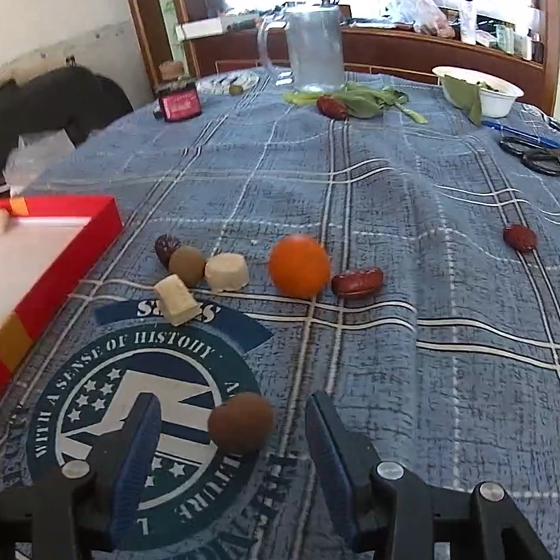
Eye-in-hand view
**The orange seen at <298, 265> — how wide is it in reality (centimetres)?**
3.3cm

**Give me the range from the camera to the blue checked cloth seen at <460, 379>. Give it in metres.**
0.139m

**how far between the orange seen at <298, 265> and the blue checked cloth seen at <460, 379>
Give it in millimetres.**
97mm

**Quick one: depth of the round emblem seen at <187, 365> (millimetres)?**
171mm

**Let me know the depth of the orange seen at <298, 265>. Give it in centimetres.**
17.5cm

